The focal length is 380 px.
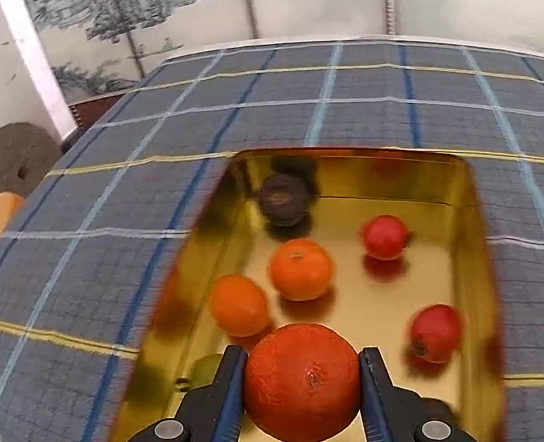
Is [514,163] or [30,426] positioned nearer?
[30,426]

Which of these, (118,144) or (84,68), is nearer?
(118,144)

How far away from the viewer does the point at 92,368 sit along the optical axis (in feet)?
0.763

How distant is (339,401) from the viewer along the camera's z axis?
0.094 metres

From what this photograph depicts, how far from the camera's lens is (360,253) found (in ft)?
0.865

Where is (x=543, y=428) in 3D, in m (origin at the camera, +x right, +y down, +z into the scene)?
(0.148, 0.111, 0.147)

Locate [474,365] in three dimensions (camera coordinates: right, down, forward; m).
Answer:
(0.110, 0.078, 0.177)

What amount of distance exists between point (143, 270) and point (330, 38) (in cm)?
52.9

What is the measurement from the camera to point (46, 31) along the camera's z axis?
1.299 m

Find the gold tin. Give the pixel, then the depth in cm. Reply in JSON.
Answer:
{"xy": [482, 272], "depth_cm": 18.5}

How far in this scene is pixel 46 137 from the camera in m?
1.482

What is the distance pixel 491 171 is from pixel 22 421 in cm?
43.5

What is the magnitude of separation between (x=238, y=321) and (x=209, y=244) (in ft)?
0.210

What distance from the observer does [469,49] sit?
1.724ft

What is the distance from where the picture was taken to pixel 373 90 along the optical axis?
44.1cm

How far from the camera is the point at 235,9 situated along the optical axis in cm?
112.8

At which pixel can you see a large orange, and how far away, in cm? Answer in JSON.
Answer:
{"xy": [302, 382], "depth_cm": 9.5}

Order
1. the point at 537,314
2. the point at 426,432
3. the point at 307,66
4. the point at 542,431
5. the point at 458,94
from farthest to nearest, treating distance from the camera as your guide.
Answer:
the point at 307,66 > the point at 458,94 > the point at 537,314 > the point at 542,431 > the point at 426,432

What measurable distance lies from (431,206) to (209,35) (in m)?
1.189
